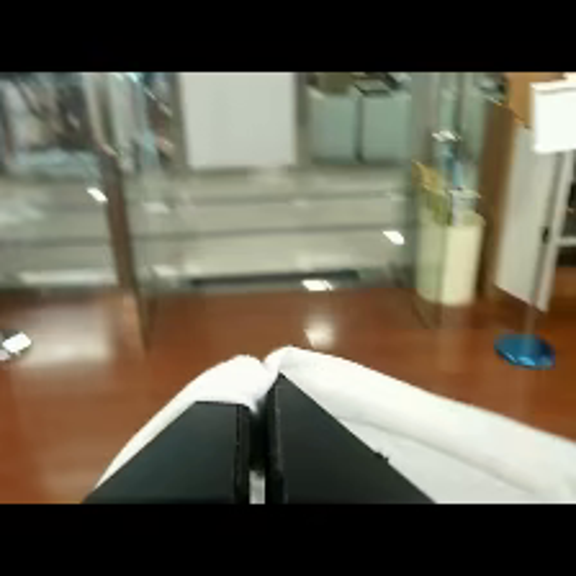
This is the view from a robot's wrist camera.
Where along the depth axis is the surface at (137, 425), counting from the camera? Measure in inches. Round it. Answer: 43 in
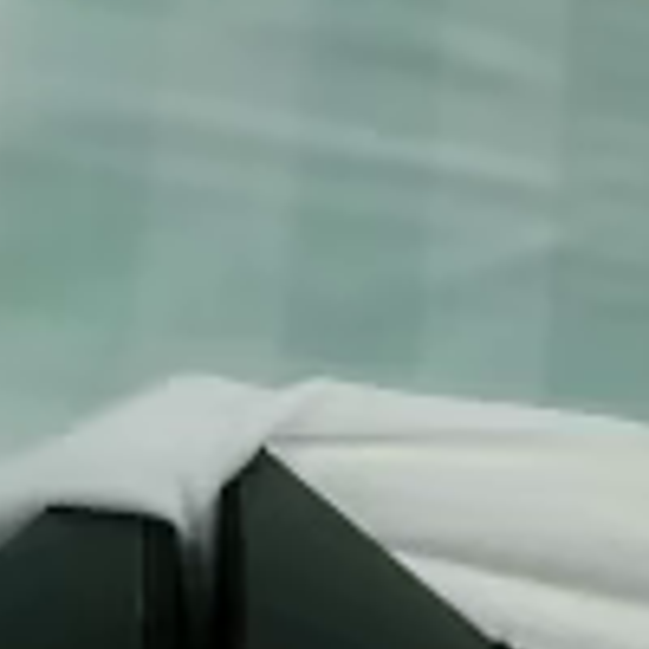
Where along the depth axis is the surface at (483, 217), counting from the camera? Measure in inches. Round it. Answer: 17 in
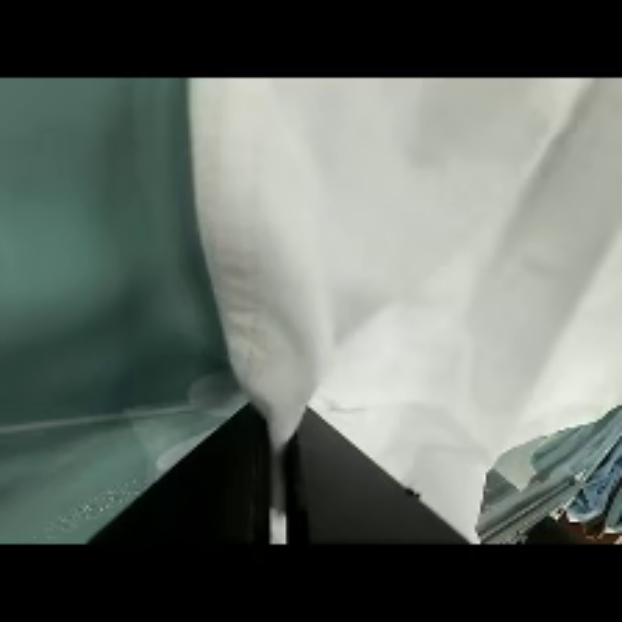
Where along the depth axis is the surface at (26, 276), counting from the camera? Measure in inches. Round it. Answer: 4 in
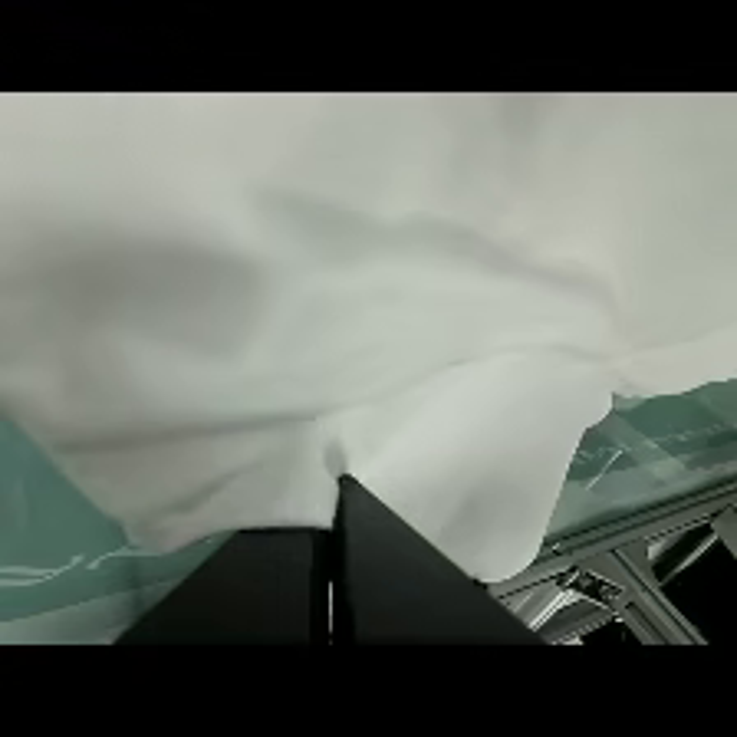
Where along the depth axis is the surface at (732, 534), counting from the camera? Measure in inches. Round it. Answer: 23 in
